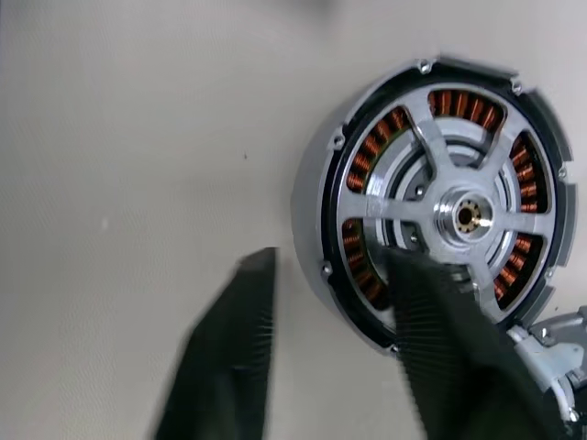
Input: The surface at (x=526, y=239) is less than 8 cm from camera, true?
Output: no
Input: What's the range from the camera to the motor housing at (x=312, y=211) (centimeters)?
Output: Its depth is about 10.7 cm.
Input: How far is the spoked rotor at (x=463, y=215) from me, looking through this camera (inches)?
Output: The depth is 4.2 in.
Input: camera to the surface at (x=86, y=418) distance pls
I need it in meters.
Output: Estimated at 0.108 m.
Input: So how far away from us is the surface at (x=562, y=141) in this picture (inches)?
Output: I'd estimate 4.7 in.
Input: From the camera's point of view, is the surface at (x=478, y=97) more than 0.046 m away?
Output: yes
